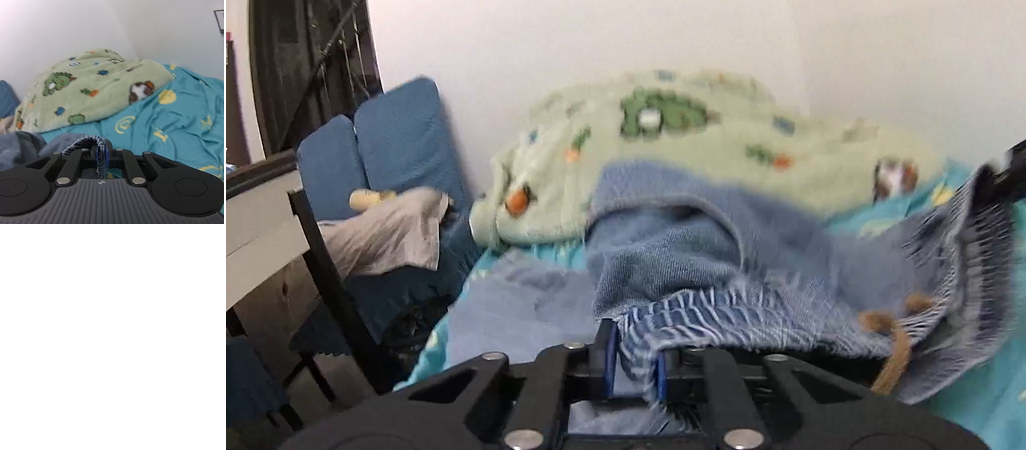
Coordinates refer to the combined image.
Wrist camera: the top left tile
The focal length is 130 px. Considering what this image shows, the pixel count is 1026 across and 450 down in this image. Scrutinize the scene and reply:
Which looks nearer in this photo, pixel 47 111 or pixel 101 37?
pixel 47 111

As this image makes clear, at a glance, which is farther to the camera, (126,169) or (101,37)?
(101,37)

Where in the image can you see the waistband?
(88, 139)

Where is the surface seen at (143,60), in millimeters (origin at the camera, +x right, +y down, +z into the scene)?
(158, -252, 586)

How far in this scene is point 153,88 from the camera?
16.43 inches

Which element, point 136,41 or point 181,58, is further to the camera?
point 136,41

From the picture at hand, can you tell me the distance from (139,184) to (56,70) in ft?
2.466

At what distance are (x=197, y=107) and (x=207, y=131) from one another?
3.24 inches

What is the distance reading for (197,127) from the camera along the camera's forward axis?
23.7cm

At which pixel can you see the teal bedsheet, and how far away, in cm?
(179, 120), 27.3 cm

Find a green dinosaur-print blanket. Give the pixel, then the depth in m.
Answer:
[93,89], 0.531 m

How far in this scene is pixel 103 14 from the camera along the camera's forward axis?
2.943 ft

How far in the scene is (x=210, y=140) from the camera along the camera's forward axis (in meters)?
0.194

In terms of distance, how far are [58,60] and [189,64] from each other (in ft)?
3.257

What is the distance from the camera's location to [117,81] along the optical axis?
1.636ft

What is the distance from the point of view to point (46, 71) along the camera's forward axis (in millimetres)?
734

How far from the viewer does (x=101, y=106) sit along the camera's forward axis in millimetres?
463

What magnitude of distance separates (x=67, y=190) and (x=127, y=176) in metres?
0.032

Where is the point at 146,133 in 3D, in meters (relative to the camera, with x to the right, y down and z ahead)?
(0.082, 0.050, 0.296)

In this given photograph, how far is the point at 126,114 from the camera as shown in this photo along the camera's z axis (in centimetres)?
40.9
